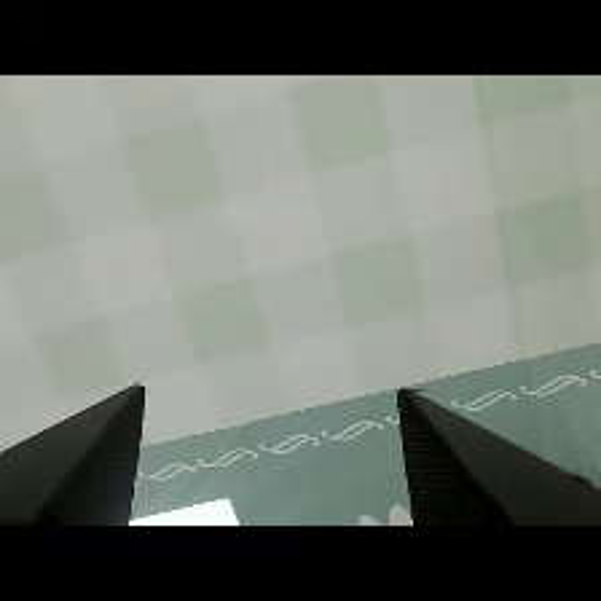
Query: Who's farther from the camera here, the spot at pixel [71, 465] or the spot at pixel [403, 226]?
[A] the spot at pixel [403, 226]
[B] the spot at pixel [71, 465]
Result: [A]
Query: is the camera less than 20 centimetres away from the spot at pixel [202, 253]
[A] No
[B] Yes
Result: [A]
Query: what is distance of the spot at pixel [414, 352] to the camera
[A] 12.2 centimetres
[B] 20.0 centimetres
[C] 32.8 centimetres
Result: [C]
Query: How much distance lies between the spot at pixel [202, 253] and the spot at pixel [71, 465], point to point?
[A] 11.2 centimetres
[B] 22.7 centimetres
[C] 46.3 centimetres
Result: [B]
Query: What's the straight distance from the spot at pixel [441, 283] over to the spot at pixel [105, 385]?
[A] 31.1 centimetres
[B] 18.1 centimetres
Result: [B]
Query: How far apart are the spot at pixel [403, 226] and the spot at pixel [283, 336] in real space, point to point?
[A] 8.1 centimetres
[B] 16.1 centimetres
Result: [A]
